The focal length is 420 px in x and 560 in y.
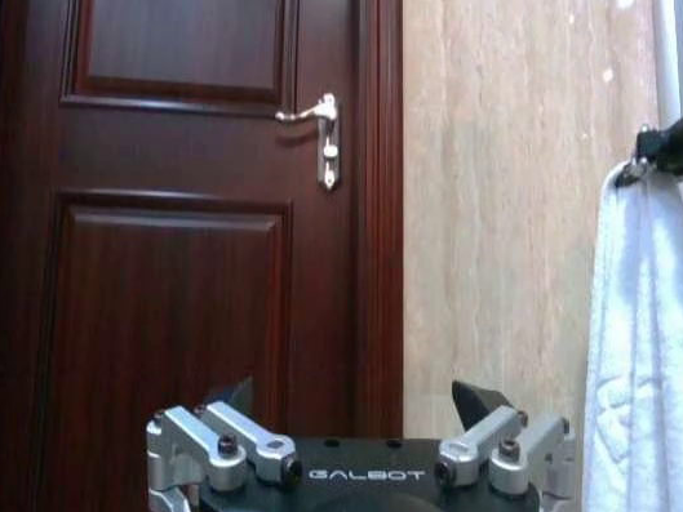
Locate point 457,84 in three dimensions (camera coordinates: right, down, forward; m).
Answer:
(0.207, -0.228, 0.749)

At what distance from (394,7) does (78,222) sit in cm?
63.3

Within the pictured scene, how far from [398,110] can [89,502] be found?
73.0cm

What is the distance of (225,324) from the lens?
759 mm

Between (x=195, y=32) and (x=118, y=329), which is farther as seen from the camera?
(x=195, y=32)

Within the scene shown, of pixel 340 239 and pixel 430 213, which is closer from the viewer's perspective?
pixel 430 213

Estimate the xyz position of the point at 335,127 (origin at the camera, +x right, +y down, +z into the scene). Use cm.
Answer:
(-1.2, -18.5, 80.5)

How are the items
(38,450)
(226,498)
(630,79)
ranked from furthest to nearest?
(630,79), (38,450), (226,498)

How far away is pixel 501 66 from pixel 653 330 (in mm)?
413

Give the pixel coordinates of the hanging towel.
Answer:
[656,365]

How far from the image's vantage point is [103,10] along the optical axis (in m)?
0.792

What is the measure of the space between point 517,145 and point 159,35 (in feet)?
2.247

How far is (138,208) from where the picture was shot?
760 millimetres

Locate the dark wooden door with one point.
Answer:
[173,196]

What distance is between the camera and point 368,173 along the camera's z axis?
27.92 inches

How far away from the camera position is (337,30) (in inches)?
32.94

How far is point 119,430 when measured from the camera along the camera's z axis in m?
0.725

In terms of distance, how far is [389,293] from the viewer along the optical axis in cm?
67.7

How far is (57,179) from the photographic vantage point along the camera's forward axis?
0.746 m
